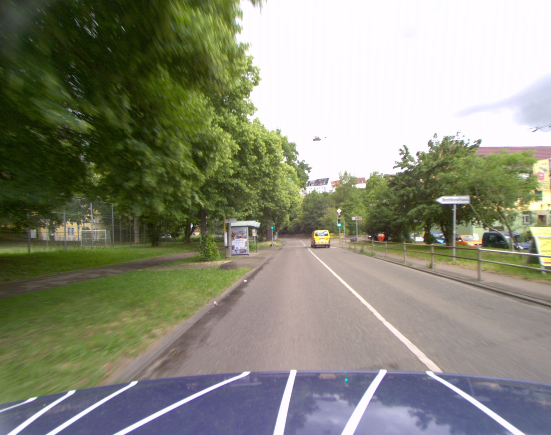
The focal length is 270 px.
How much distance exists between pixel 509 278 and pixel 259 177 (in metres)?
11.5

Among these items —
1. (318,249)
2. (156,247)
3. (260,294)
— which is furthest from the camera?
(156,247)

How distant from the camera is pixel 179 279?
9.72 metres

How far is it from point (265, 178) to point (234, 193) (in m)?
2.64

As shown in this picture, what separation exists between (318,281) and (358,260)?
22.7 feet

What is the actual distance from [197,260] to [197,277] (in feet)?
25.4

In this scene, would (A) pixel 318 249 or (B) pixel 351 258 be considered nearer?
(B) pixel 351 258

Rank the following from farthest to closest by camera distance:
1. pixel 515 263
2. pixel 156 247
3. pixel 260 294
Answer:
pixel 156 247
pixel 515 263
pixel 260 294

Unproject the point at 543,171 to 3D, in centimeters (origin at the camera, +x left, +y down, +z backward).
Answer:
(-2538, -435, -2365)

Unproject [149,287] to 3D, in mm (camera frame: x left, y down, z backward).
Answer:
(3913, 2206, -8506)

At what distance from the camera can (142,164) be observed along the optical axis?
409cm

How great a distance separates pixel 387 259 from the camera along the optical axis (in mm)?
13514

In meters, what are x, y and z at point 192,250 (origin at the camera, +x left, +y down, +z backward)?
(8.51, 3.52, -28.19)

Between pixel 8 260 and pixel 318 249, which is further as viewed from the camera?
pixel 318 249

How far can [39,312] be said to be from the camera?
5.74 metres

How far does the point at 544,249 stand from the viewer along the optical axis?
6895 mm

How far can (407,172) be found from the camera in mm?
16947

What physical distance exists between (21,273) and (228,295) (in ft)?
34.1

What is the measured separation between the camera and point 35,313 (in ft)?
18.5

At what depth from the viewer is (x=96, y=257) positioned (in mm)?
17039

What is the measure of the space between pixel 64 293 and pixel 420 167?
17633 mm

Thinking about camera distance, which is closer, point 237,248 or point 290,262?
point 290,262

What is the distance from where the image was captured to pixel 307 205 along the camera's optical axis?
68.4 m
